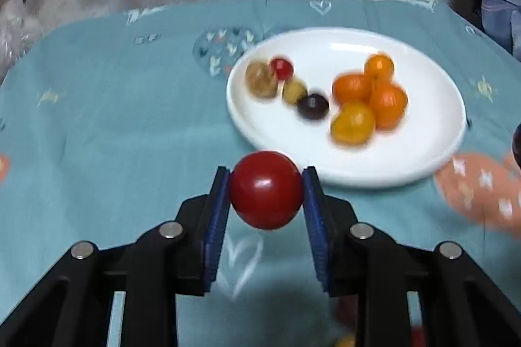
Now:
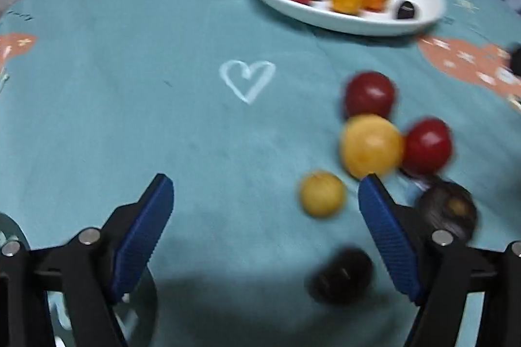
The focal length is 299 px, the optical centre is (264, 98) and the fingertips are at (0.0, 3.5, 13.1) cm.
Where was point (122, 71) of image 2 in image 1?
[97, 237]
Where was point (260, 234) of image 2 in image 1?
out of view
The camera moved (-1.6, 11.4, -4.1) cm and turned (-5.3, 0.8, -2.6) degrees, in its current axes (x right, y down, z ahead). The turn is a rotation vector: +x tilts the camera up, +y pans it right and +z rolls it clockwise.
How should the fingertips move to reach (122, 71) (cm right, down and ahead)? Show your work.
Match in image 1: (97, 237)
Lens distortion: too large to triangulate
Estimated depth ~ 24.5 cm
Right of the camera ~ -12.7 cm
Down from the camera ~ -2.4 cm
Offset = (right, down, depth) - fingertips = (-12.7, -2.4, 24.5) - (0.0, 3.5, 13.1) = (-12.7, -5.9, 11.4) cm
Between the fingers? no
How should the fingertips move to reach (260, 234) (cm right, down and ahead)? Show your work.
Match in image 1: out of view, so can't triangulate
Estimated depth ~ 14.9 cm
Right of the camera ~ -0.2 cm
Down from the camera ~ 7.3 cm
Offset = (right, down, depth) - fingertips = (-0.2, 7.3, 14.9) - (0.0, 3.5, 13.1) = (-0.2, 3.8, 1.8) cm
Between the fingers? no
